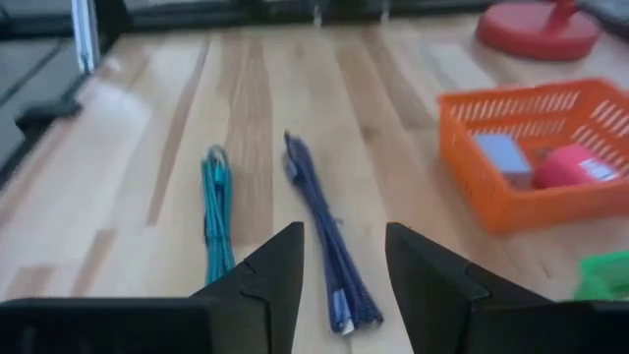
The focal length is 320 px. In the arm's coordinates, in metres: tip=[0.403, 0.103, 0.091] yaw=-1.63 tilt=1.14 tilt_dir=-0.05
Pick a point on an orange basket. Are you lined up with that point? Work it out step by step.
Orange basket: pixel (555, 114)
Spot straight below the gripper: (336, 335)
Offset right in the image ~ 0.205 m
Offset up in the image ~ 0.180 m
Image right, in the arm's axes = (cos(yaw), sin(yaw)) = (cos(-1.63), sin(-1.63)) = (-0.059, -0.998)
Image up, in the arm's axes = (-sin(yaw), cos(yaw)) = (0.998, -0.059)
Move = offset right * image right + offset up * image up = 0.205 * (-0.059, -0.998) + 0.180 * (0.998, -0.059) = (0.168, -0.215) m
Goal = tip + move = (0.403, 0.103) + (0.168, -0.215) = (0.571, -0.112) m
Length of the move = sqrt(0.168**2 + (-0.215)**2) = 0.273 m
Lined up (within 0.02 m)? 0.273 >= 0.02, so no
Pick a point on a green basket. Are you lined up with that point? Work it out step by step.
Green basket: pixel (603, 285)
Spot straight below the gripper: (336, 335)
Offset right in the image ~ 0.120 m
Offset up in the image ~ 0.004 m
Image right, in the arm's axes = (cos(yaw), sin(yaw)) = (cos(-1.63), sin(-1.63)) = (-0.059, -0.998)
Image up, in the arm's axes = (-sin(yaw), cos(yaw)) = (0.998, -0.059)
Move = offset right * image right + offset up * image up = 0.120 * (-0.059, -0.998) + 0.004 * (0.998, -0.059) = (-0.003, -0.120) m
Goal = tip + move = (0.403, 0.103) + (-0.003, -0.120) = (0.400, -0.017) m
Length of the move = sqrt((-0.003)**2 + (-0.120)**2) = 0.120 m
Lined up (within 0.02 m)? 0.120 >= 0.02, so no
